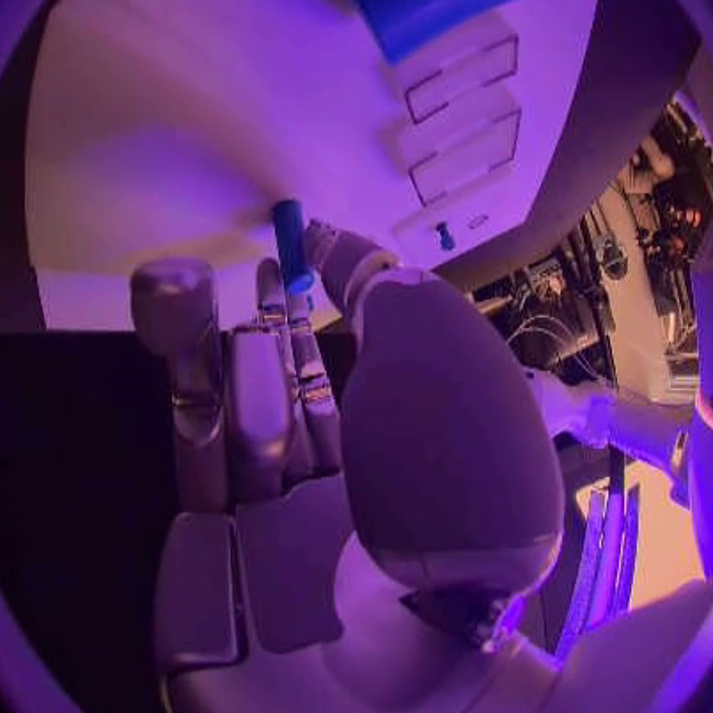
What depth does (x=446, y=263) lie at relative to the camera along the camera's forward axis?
0.337 meters

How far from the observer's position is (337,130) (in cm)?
9.3

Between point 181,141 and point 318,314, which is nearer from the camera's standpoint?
point 181,141

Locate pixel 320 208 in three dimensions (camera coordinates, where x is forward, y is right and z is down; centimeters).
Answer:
(14.3, -2.4, -7.7)

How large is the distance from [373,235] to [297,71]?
0.135 m

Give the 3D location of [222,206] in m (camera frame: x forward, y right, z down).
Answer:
(0.108, -0.074, -0.065)

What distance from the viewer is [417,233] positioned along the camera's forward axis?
0.679ft

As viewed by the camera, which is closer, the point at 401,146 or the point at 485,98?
the point at 485,98

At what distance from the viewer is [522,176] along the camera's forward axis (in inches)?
6.32

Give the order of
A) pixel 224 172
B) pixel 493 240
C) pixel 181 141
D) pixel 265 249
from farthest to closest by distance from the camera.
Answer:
pixel 493 240
pixel 265 249
pixel 224 172
pixel 181 141

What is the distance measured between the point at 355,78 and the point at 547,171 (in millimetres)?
217

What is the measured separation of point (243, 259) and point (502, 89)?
0.183m

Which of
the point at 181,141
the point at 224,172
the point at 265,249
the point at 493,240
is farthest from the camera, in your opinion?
the point at 493,240

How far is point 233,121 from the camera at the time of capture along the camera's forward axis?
70mm

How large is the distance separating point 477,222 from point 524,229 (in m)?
0.163

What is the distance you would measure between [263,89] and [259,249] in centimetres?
10.2

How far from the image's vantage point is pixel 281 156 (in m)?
0.096

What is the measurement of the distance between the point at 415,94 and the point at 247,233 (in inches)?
4.62

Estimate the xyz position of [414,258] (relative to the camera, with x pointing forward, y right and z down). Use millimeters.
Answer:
(259, 66, -90)

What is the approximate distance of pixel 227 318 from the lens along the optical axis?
0.241 meters

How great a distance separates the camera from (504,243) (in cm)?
33.8

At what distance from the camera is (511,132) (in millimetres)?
89
